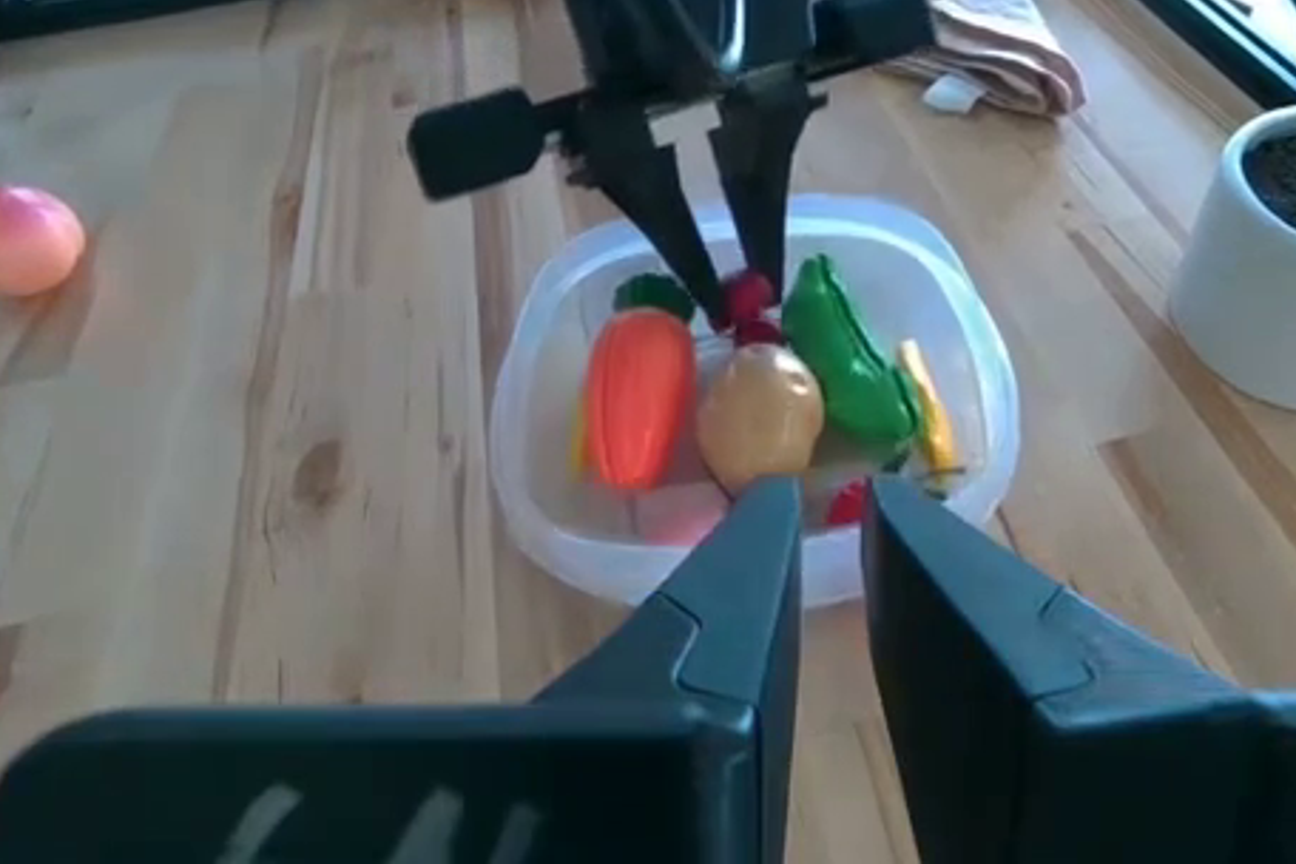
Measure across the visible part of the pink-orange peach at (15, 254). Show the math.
Actual size ≈ 5.3 cm
Endpoints: (15, 186), (15, 297)
Apparent size = 297 − 186 = 111 px
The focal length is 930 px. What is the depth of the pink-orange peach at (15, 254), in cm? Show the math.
Distance from the camera = focal length × actual size / apparent size = 930 × 5.3 / 111 = 44.4 cm
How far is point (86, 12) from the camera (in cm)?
66.0
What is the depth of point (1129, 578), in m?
0.317
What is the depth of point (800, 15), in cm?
30.6
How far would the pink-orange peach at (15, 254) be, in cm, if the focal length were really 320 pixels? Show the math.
Distance from the camera = focal length × actual size / apparent size = 320 × 5.3 / 111 = 15.3 cm
